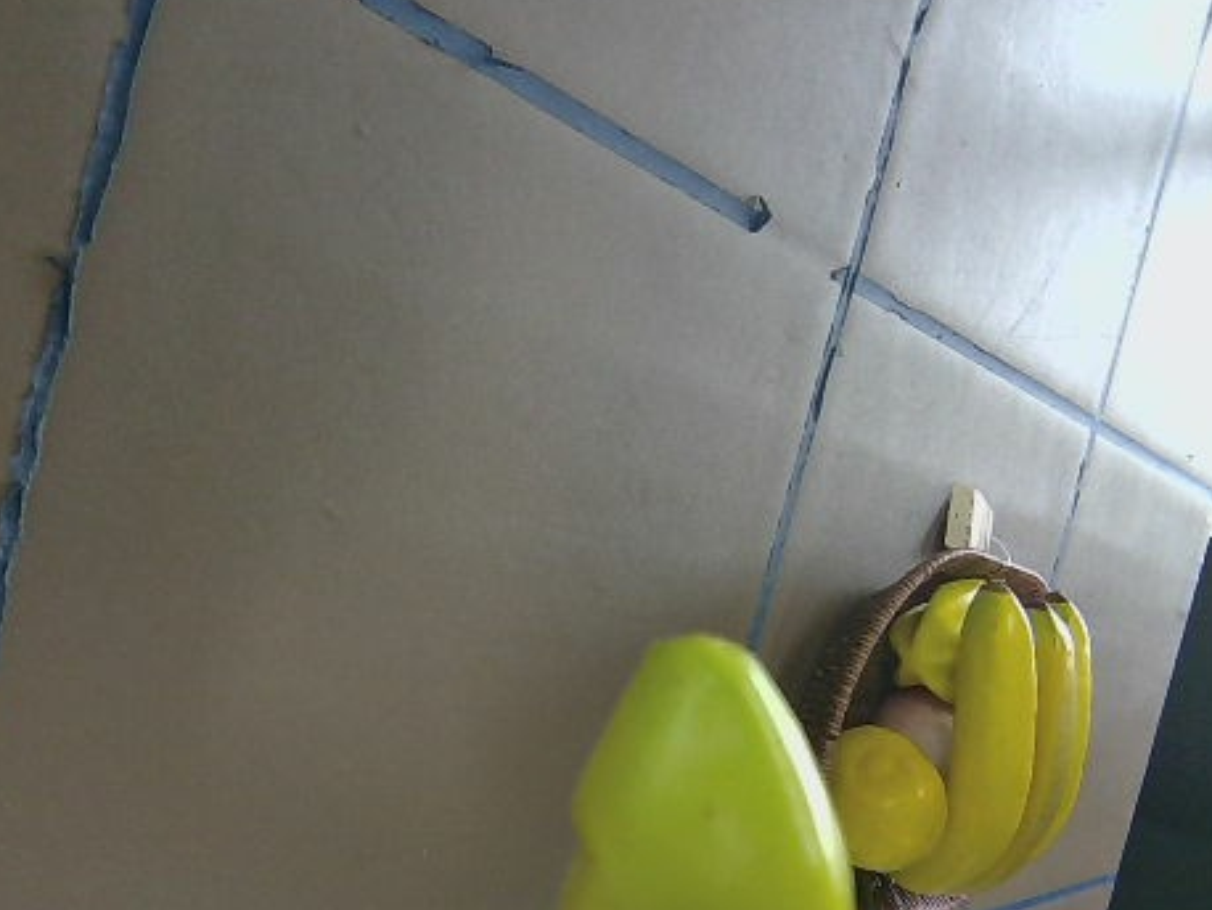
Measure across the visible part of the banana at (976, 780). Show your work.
Real size ≈ 16.0 cm
Edges: (946, 893), (1022, 610)
Size in pixels = √((1022 - 946)² + (893 - 610)²) = 293 px
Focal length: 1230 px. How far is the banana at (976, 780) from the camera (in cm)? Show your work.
Depth = focal length · real size / size in pixels = 1230 · 16.0 / 293 = 67.2 cm
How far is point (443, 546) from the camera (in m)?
0.46
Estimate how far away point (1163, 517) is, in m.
1.11
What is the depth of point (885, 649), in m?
0.72
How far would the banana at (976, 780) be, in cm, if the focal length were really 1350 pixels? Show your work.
Depth = focal length · real size / size in pixels = 1350 · 16.0 / 293 = 73.7 cm
